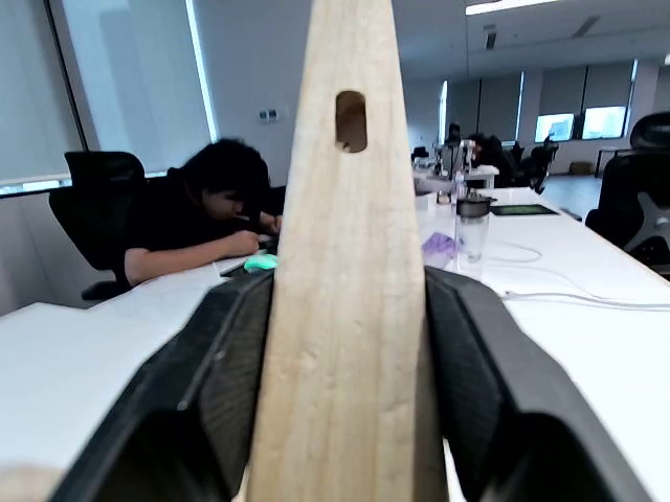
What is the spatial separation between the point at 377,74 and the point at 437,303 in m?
0.074

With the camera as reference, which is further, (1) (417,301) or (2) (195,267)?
(2) (195,267)

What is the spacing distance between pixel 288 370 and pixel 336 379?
0.011 m

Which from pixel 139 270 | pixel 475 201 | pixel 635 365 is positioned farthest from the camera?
pixel 139 270

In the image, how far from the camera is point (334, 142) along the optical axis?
9.4cm

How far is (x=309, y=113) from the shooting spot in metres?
0.097

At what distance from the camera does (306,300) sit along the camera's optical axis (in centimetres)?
8.0

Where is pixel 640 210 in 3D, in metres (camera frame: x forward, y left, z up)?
(1.277, -1.220, 0.227)

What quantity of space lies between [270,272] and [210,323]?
0.025 m

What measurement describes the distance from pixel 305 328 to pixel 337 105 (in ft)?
0.227

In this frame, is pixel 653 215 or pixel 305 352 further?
pixel 653 215

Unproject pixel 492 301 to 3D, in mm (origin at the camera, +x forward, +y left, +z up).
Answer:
(65, -32, -7)

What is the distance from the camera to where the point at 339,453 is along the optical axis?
0.221ft

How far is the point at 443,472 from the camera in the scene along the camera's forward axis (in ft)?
0.212

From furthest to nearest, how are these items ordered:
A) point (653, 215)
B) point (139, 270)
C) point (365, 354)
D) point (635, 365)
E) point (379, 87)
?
point (653, 215) > point (139, 270) > point (635, 365) > point (379, 87) > point (365, 354)

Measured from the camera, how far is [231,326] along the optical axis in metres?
0.062

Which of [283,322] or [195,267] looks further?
[195,267]

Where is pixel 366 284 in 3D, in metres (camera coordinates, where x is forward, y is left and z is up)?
(0.080, -0.007, -0.005)

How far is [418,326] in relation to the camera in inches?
2.96

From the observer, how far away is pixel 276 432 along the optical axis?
0.226 ft

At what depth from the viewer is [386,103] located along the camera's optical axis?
0.097m
